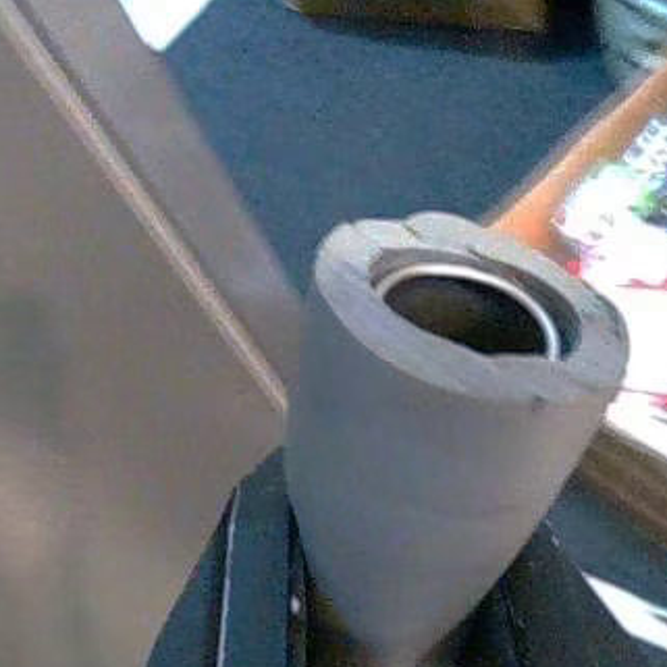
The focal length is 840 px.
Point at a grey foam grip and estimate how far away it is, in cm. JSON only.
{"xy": [431, 449], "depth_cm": 6.1}
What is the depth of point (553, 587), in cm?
7.8
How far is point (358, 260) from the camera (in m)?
0.07
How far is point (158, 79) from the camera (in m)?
0.47
